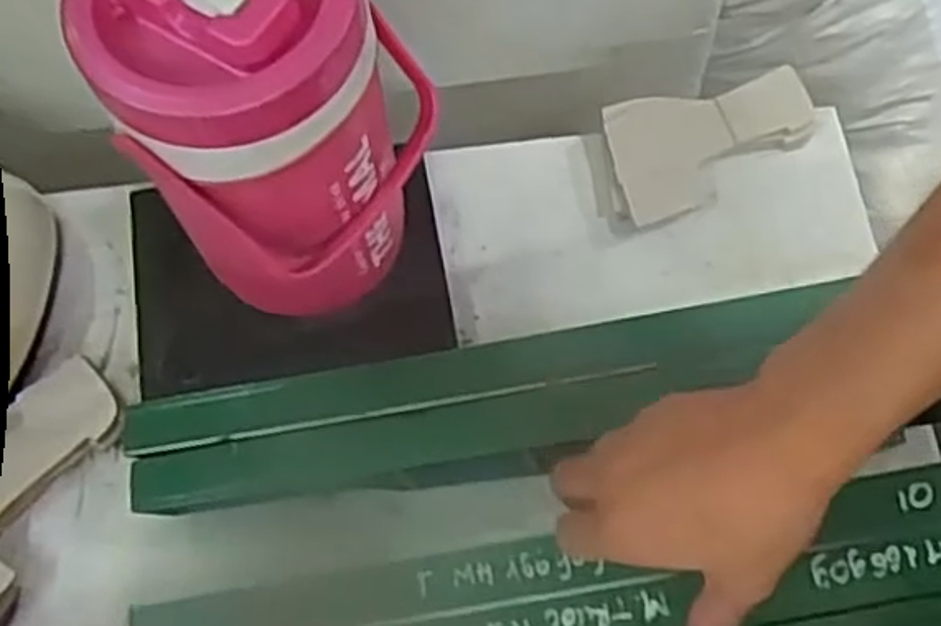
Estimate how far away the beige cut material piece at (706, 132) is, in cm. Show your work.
Edge pixels: (610, 161), (815, 113)
Physical size ≈ 14.7 cm
Apparent size = sqrt((815 - 610)^2 + (161 - 113)^2) = 211 px
Focal length ≈ 1020 px
Depth = focal length * physical size / apparent size = 1020 * 14.7 / 211 = 71.1 cm
